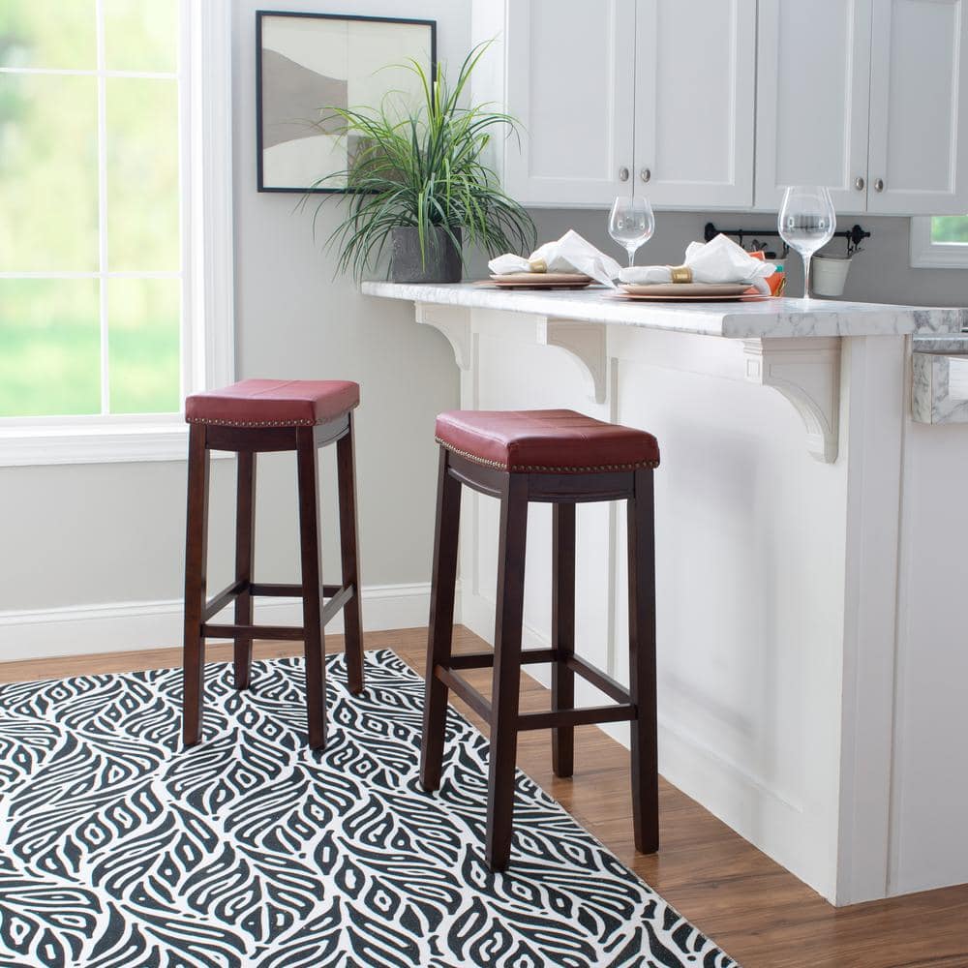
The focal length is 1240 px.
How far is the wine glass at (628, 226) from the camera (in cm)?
274.0
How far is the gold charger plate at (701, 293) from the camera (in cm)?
233.6
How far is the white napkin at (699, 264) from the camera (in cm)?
238.3
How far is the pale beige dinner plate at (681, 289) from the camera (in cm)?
229.1
